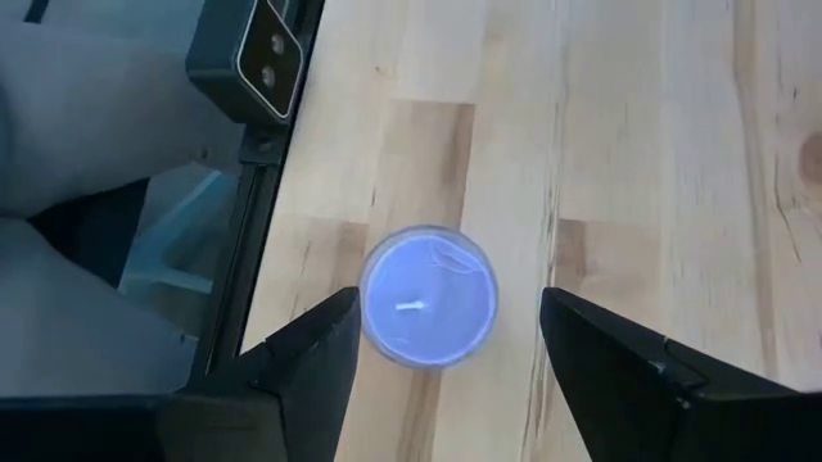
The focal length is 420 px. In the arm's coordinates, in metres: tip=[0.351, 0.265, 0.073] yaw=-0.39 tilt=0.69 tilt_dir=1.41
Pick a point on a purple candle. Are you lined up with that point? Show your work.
Purple candle: at (428, 295)
Where the gripper would land, going straight down: (471, 319)
Error right in the picture ≈ -0.015 m
Error up in the picture ≈ 0.009 m
Picture right, in the arm's axes = (cos(yaw), sin(yaw)) = (cos(-0.39), sin(-0.39)) = (0.925, -0.380)
Picture up, in the arm's axes = (-sin(yaw), cos(yaw)) = (0.380, 0.925)
Move = error right × picture right + error up × picture up = -0.015 × (0.925, -0.380) + 0.009 × (0.380, 0.925) = (-0.010, 0.014) m
Target = tip + move = (0.351, 0.265) + (-0.010, 0.014) = (0.341, 0.279) m
Length of the move = √((-0.010)² + 0.014²) = 0.017 m
Lined up (within 0.02 m)? 0.017 < 0.02, so yes
